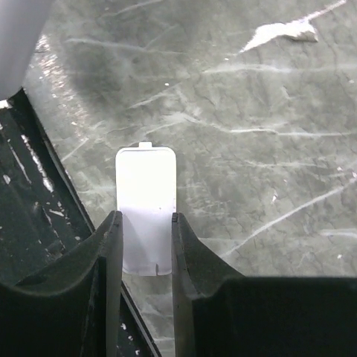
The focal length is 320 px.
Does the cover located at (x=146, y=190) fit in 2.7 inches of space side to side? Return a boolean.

True

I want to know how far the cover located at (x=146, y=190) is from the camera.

Around 6.0 inches.

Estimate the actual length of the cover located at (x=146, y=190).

2.5 inches.

